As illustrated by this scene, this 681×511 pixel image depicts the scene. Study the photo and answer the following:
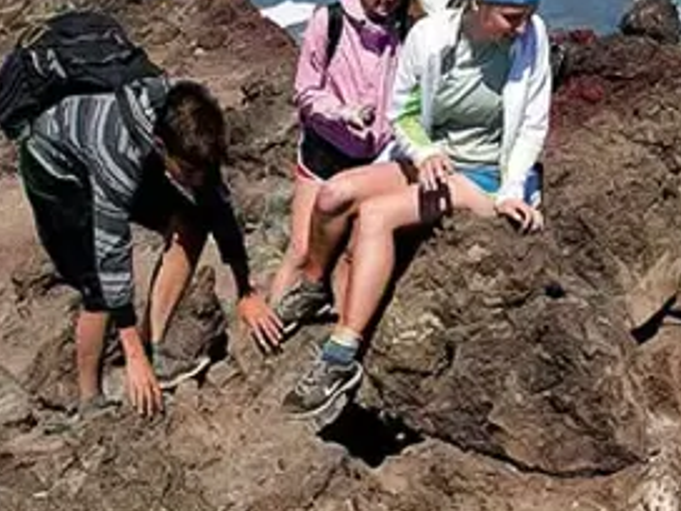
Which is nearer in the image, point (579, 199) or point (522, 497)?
point (522, 497)

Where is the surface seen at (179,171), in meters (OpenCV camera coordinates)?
(-0.97, -0.50, 7.55)

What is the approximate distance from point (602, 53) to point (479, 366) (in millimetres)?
6752

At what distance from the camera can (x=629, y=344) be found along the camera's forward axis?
27.2 ft

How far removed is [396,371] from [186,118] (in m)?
2.15

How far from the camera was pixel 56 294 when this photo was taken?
51.5 feet

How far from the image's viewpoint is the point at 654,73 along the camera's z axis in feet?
43.2

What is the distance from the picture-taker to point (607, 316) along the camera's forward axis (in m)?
8.20

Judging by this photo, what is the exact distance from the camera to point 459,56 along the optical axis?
8368mm

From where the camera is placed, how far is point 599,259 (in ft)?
29.8

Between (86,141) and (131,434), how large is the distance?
1810mm

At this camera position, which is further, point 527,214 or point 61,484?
point 527,214

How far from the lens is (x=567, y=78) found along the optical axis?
1315 cm

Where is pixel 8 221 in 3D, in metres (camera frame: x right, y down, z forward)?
(-5.61, -0.57, 21.02)

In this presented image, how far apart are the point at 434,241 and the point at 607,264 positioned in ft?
5.11

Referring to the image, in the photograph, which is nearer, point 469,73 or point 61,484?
point 61,484

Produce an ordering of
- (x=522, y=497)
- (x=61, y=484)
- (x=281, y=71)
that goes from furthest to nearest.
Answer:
1. (x=281, y=71)
2. (x=522, y=497)
3. (x=61, y=484)

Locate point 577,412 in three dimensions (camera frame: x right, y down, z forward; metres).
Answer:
(1.43, 0.96, 7.73)

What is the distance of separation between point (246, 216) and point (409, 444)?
6885 millimetres

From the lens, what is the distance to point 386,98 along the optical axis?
29.1ft

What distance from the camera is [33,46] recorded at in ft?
26.2

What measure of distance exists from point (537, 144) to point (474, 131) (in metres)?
0.48

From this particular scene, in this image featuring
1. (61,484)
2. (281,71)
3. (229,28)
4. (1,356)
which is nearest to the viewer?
(61,484)
